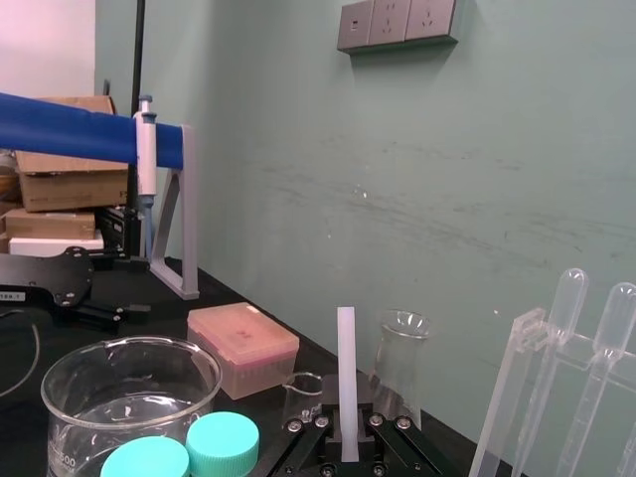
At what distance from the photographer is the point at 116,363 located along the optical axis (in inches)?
10.23

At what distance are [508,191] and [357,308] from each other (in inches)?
15.64

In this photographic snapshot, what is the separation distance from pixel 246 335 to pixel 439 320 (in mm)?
414

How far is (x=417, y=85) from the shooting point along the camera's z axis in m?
0.732

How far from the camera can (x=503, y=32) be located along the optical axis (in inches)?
24.26

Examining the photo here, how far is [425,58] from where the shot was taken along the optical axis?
717 mm

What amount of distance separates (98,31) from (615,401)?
2766 millimetres

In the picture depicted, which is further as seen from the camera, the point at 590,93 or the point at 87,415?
the point at 590,93

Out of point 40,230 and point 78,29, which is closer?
point 40,230

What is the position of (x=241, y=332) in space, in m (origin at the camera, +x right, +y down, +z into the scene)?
(-0.090, 0.099, 0.443)

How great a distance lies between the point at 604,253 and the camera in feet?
1.746

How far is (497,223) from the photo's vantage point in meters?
0.637

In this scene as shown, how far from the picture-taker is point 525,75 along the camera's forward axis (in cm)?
59.6

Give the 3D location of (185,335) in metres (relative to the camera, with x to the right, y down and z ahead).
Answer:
(-0.185, 0.123, 0.528)

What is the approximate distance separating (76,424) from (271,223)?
2.978 feet

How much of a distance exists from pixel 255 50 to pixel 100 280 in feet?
2.546

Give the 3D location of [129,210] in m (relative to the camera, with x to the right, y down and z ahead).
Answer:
(-0.544, -0.098, 1.102)

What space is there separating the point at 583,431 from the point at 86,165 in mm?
1838

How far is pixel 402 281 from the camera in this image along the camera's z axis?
30.48 inches

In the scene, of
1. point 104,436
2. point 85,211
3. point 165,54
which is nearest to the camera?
point 104,436

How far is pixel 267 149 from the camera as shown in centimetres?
107.8

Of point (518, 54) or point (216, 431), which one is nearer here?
point (216, 431)

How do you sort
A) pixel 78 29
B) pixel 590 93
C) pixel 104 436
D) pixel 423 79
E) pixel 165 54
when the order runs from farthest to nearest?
1. pixel 78 29
2. pixel 165 54
3. pixel 423 79
4. pixel 590 93
5. pixel 104 436
